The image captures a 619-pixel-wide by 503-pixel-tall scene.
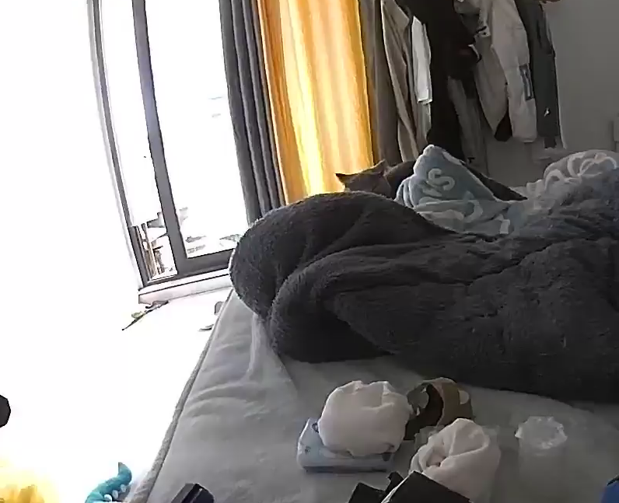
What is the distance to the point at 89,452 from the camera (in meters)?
1.232

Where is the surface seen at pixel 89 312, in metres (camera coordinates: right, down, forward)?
(-0.986, 0.224, 1.962)

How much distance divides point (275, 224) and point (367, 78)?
1.654 meters

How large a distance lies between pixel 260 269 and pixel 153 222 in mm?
2164

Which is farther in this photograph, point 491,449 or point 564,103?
point 564,103

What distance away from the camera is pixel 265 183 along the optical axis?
215.8 cm

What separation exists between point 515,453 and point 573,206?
0.348m

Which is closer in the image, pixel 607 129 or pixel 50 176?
pixel 50 176

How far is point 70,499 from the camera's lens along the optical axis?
1.028 m

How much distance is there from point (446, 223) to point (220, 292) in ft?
5.673

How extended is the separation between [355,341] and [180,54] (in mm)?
2287

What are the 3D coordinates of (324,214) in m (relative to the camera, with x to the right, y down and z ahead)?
(0.018, -0.047, 0.607)

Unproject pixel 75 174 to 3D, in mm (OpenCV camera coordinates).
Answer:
(-1096, -396, 2033)

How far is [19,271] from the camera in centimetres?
149.2

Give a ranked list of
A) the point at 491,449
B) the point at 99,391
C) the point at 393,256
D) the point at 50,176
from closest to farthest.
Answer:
the point at 491,449
the point at 393,256
the point at 99,391
the point at 50,176

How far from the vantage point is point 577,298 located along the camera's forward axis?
400 mm

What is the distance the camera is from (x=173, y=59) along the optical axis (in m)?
2.357

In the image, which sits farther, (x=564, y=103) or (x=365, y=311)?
(x=564, y=103)

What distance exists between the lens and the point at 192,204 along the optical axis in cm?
258.7

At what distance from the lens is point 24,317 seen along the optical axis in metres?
1.469

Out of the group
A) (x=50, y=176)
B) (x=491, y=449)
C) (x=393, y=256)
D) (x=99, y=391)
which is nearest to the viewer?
(x=491, y=449)

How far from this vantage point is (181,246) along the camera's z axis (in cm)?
259.9

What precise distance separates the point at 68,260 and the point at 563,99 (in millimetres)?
2457
